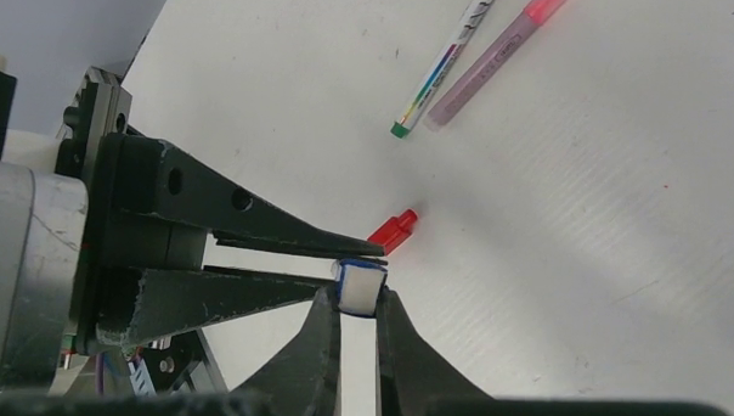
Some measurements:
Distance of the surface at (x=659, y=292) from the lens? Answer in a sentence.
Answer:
The surface at (x=659, y=292) lies at roughly 0.234 m from the camera.
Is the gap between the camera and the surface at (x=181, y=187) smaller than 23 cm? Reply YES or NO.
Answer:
YES
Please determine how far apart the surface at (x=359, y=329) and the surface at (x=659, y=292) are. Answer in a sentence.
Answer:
The Euclidean distance from the surface at (x=359, y=329) to the surface at (x=659, y=292) measures 0.184 m.
